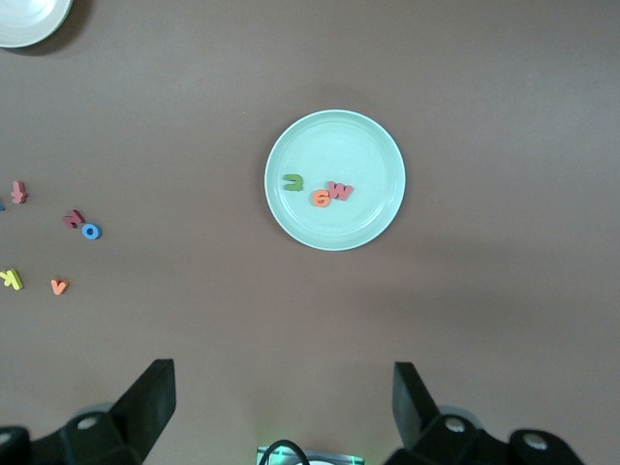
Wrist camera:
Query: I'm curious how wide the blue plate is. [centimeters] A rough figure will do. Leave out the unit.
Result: 20
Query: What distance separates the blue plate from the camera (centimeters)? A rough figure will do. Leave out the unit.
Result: 54
